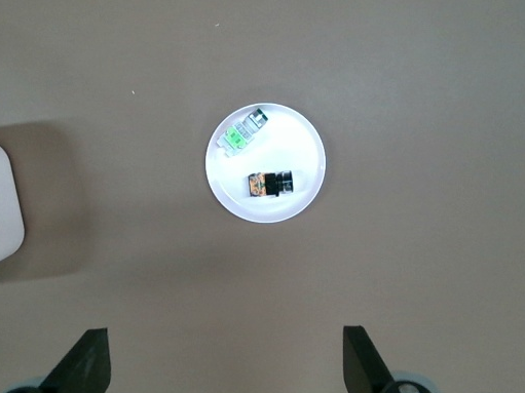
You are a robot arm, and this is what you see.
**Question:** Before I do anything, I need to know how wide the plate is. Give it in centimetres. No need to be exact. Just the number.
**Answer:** 19

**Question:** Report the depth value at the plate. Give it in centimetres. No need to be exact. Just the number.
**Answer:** 62

